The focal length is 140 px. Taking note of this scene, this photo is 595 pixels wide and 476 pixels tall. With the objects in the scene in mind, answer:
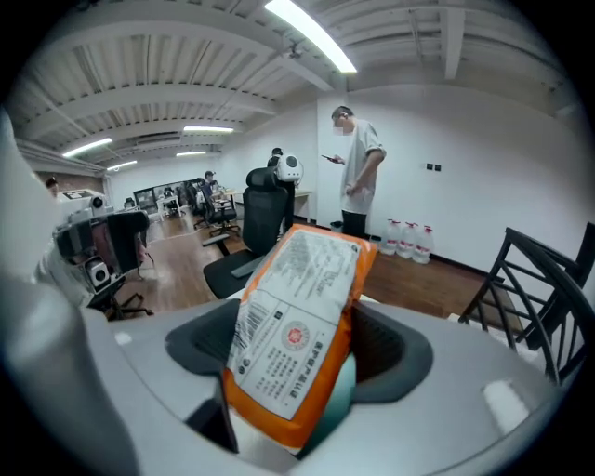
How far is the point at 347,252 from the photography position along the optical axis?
0.340 feet

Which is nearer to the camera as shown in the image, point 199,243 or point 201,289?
point 201,289

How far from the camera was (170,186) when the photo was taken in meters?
4.18

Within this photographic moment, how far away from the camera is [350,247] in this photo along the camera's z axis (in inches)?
4.18

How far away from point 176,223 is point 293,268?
4.96 meters

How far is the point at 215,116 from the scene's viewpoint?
9.344 ft

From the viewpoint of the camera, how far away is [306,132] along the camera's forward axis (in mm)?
2548

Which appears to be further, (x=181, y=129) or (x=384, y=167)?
(x=181, y=129)

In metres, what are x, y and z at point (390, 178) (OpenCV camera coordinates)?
(1.467, -0.865, 1.850)

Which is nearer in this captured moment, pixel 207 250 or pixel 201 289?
pixel 201 289

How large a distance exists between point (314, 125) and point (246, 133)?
8.481 feet

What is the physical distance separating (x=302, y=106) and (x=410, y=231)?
3.15m

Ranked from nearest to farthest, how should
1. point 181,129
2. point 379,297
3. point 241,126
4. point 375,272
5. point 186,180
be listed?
point 379,297 → point 375,272 → point 181,129 → point 241,126 → point 186,180

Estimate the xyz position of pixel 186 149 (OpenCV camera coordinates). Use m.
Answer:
(-4.348, -3.344, 4.182)

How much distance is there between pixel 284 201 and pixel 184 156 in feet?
20.16

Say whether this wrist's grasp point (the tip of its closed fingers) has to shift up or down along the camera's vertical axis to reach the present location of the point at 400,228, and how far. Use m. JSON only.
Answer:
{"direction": "up", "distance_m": 0.135}

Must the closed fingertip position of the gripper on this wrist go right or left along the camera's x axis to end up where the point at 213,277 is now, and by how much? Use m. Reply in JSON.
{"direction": "left", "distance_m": 0.596}

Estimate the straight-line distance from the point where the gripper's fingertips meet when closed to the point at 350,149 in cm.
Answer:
127.5

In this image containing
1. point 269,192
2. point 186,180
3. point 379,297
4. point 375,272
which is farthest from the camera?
point 186,180

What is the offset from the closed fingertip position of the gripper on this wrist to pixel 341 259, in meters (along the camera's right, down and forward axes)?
(0.041, -0.034, -0.006)

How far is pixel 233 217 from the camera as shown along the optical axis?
2.61 metres

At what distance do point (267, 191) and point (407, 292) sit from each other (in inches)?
70.55

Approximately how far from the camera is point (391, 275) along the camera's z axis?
5.051 ft

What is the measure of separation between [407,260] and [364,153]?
175.8 cm

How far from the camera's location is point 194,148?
440.4 cm

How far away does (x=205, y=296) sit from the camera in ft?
4.34

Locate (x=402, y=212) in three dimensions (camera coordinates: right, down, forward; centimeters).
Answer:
(166.6, -33.6, 189.0)
